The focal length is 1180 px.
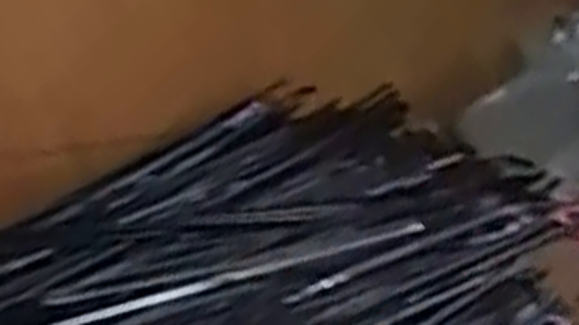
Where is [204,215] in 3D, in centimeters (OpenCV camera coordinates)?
(-4.2, 2.6, 58.3)

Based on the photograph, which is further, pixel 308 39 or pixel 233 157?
pixel 308 39

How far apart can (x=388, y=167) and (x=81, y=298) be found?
19.4cm

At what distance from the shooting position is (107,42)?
0.739 metres

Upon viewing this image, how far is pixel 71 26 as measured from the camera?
70.3 cm

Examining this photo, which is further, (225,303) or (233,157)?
(233,157)

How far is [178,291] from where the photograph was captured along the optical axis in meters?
0.540

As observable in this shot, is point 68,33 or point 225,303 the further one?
point 68,33

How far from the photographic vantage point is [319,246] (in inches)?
22.26

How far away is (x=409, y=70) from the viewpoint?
992 millimetres

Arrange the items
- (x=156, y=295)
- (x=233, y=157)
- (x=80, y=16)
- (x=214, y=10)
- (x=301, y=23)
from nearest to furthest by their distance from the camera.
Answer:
(x=156, y=295), (x=233, y=157), (x=80, y=16), (x=214, y=10), (x=301, y=23)

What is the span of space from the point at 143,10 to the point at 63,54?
5.7 cm

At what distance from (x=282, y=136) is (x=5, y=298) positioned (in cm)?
18.2

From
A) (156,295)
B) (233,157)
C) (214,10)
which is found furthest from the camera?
(214,10)

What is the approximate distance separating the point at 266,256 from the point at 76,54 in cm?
23.3

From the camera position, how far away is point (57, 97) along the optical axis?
0.746 m

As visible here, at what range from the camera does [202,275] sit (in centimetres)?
55.0

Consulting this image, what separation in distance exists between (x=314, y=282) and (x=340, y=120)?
0.127 meters

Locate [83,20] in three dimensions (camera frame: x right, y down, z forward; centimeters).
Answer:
(-12.3, -8.5, 70.6)

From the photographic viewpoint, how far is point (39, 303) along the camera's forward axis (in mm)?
515

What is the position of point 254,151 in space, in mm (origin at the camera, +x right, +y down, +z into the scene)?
(-18, -6, 627)

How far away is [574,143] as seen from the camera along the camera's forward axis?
2.518 ft

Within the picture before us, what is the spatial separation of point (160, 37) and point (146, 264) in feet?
0.839
